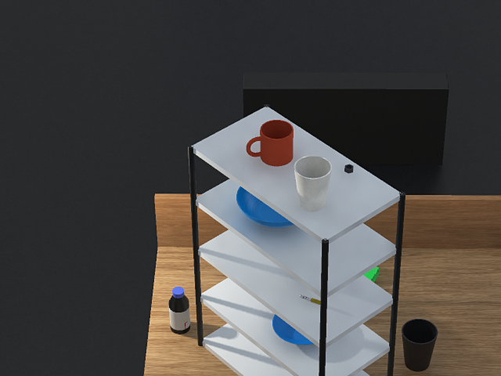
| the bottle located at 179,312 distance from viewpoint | 3.7 meters. |
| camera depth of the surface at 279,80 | 5.5 meters. |
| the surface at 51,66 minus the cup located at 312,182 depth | 3.1 meters. |
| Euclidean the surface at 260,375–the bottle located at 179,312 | 0.3 meters. |
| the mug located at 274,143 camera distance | 3.3 meters. |
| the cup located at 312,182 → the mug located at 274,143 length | 0.2 meters. |
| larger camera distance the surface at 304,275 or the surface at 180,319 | The surface at 180,319. |
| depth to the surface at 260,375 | 3.7 meters. |
